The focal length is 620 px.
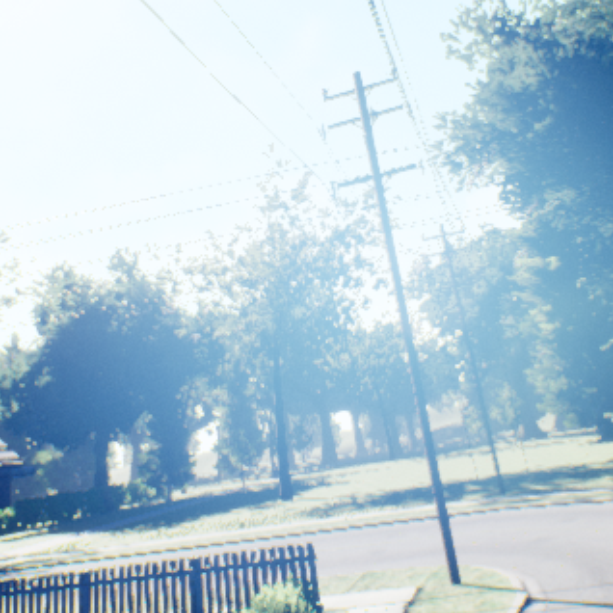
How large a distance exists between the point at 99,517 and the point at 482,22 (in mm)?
51886

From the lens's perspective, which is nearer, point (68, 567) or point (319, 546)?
point (319, 546)

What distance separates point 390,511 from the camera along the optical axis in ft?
89.0

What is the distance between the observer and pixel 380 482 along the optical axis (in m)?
46.3

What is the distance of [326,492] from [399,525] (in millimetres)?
22175

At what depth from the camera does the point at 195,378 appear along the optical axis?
244 feet

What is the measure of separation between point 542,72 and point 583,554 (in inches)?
1341

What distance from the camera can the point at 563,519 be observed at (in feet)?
63.0

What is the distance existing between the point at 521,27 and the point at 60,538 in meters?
45.6

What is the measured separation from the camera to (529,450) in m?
58.5

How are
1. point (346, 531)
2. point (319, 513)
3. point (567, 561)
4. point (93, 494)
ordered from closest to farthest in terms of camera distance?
point (567, 561) → point (346, 531) → point (319, 513) → point (93, 494)

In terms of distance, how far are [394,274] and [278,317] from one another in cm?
3107

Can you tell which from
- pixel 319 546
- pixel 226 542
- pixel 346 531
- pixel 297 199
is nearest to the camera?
pixel 319 546

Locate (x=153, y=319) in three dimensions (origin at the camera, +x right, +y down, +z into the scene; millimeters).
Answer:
(-15917, 639, 65859)

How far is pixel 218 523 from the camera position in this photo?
115ft

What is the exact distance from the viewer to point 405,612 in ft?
38.9

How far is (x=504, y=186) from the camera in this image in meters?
38.9

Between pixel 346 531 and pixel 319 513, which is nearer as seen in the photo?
pixel 346 531

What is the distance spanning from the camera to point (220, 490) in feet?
242

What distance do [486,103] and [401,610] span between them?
4294cm

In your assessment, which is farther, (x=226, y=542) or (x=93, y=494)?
(x=93, y=494)

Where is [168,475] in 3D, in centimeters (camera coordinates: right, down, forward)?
(-1444, 1684, 6953)

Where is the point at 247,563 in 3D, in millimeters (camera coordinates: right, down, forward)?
(-1125, 4814, 13138)
